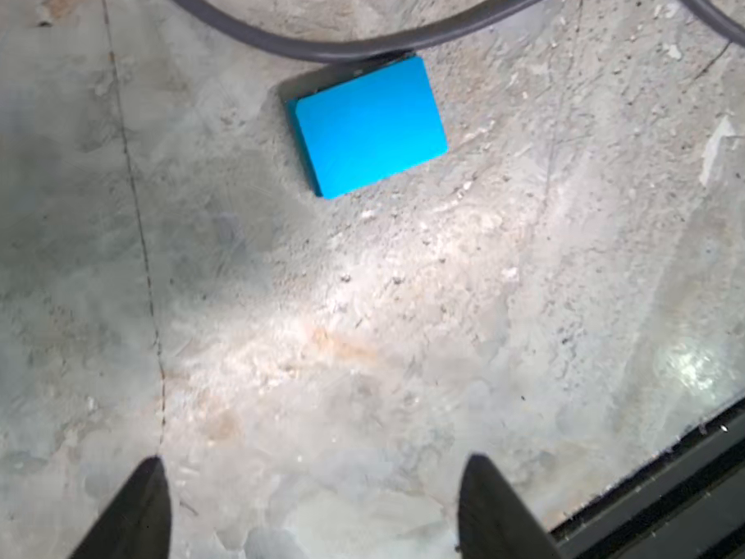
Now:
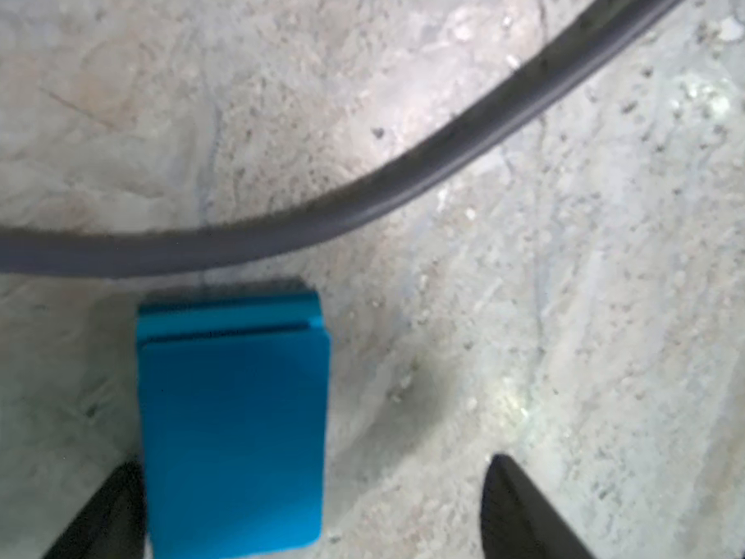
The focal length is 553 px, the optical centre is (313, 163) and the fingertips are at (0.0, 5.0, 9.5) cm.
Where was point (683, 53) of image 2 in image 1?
[647, 54]
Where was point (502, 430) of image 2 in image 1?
[512, 250]
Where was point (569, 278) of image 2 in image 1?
[569, 161]
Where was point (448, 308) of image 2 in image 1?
[500, 148]
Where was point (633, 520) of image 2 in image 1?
[581, 376]
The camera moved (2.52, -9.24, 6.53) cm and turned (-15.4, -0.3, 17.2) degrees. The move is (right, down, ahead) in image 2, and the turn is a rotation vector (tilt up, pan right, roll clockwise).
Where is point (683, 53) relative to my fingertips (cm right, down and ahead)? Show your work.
In image 1: (647, 54)
Lens distortion: small
Without the rotation = (647, 54) rotated by (15.4, 0.3, -17.2) degrees = (616, -224)
Shift in y = -224 - 53 = -277 px
Pixels from centre = -224 - 163 = -387 px
Depth = (focal length × move down - pixels from centre × move ahead) / shift = (553 × (-9.24) - (-387) × 6.53) / (-277) = (-5109.72 - (-2527.11)) / (-277) = -2582.61 / (-277) = 9.3 cm
Right of the camera ≈ 6.2 cm
Down from the camera ≈ -1.7 cm
From the fingertips = (right, down, depth) - fingertips = (6.2, -1.7, 9.3) - (0.0, 5.0, 9.5) = (6.2, -6.7, -0.2) cm
Between the fingers? no
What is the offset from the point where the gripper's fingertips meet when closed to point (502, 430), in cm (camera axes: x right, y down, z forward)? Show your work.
In image 1: (512, 250)
Lens distortion: small
Without the rotation = (512, 250) rotated by (15.4, 0.3, -17.2) degrees = (512, 39)
Shift in y = 39 - 430 = -391 px
Pixels from centre = 39 - 163 = -124 px
Depth = (focal length × move down - pixels from centre × move ahead) / shift = (553 × (-9.24) - (-124) × 6.53) / (-391) = (-5109.72 - (-809.72)) / (-391) = -4300 / (-391) = 11.0 cm
Right of the camera ≈ 3.8 cm
Down from the camera ≈ 5.0 cm
From the fingertips = (right, down, depth) - fingertips = (3.8, 5.0, 11.0) - (0.0, 5.0, 9.5) = (3.8, 0.0, 1.5) cm
Between the fingers? maybe
